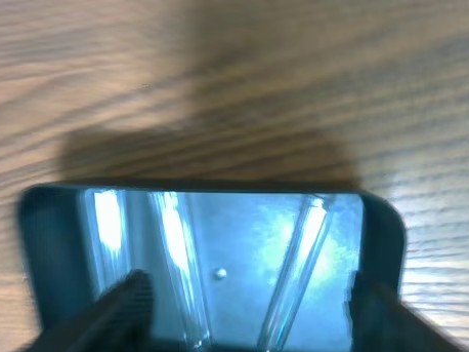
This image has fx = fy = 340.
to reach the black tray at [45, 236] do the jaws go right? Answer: no
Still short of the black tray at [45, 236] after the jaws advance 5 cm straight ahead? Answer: yes
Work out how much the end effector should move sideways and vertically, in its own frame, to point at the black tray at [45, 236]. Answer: 11.2 cm to the left, 3.5 cm down
